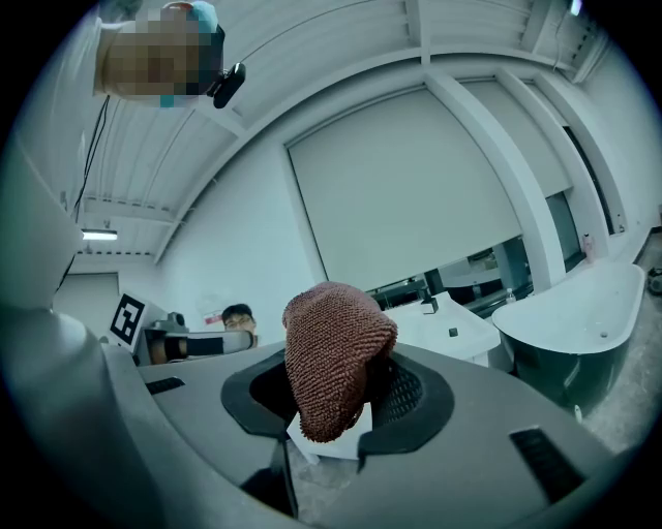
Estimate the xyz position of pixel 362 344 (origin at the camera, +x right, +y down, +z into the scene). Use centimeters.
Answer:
(1.2, 3.6, 6.6)

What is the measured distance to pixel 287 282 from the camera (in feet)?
3.710

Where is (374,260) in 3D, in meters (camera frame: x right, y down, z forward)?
(0.272, -0.024, 1.079)

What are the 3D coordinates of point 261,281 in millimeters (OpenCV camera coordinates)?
(-623, 144, 1225)

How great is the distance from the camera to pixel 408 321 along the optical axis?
756 mm

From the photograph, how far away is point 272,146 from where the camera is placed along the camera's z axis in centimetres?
121.3

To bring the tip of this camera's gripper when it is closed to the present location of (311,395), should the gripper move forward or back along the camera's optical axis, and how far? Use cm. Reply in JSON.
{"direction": "back", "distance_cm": 4.5}

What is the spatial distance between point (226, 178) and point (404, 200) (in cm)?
189.3

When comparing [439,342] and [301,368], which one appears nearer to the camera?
[301,368]

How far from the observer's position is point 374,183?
1.074 meters

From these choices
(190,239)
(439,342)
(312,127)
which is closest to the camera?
(439,342)

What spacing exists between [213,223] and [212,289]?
0.767 meters

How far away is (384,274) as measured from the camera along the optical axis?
3.468ft

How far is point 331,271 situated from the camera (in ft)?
3.947

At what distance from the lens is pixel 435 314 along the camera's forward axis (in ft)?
2.211

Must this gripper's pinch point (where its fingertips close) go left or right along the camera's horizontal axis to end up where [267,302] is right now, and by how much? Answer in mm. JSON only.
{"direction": "left", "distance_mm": 555}

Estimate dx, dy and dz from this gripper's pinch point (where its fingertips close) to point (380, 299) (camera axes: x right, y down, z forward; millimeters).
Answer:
(352, 221, 1084)

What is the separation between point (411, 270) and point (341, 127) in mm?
1368

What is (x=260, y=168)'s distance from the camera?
49.47 inches

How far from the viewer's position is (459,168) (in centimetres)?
85.2

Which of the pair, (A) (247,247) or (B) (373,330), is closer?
(B) (373,330)

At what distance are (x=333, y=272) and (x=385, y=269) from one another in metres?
0.387

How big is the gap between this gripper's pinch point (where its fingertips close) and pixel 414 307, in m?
0.852

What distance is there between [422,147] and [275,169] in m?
1.211

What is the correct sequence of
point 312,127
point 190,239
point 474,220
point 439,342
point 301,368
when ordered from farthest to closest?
point 190,239, point 312,127, point 474,220, point 439,342, point 301,368

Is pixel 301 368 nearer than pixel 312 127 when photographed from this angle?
Yes

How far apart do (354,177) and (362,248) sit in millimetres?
572
